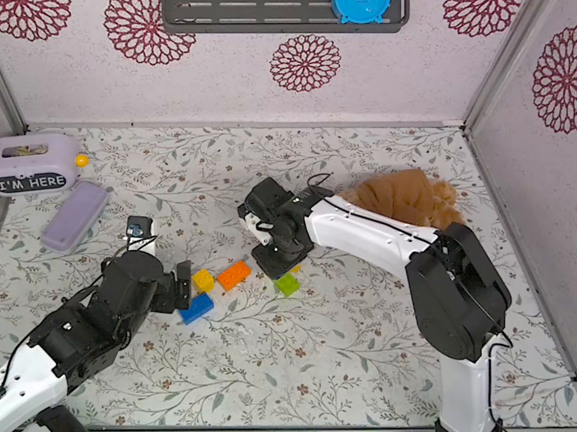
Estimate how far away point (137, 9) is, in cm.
103.2
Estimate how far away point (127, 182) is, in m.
1.122
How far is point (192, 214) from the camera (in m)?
1.071
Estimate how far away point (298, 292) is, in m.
0.947
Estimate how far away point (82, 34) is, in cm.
107.2
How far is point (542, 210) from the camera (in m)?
1.017
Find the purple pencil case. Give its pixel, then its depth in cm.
(69, 224), 101.1 cm
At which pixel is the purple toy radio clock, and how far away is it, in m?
(38, 163), 1.040 m
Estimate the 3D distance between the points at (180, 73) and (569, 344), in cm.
99.9
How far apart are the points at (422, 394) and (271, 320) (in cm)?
28.7
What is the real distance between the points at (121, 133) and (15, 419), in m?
0.823
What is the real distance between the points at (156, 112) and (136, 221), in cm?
62.2
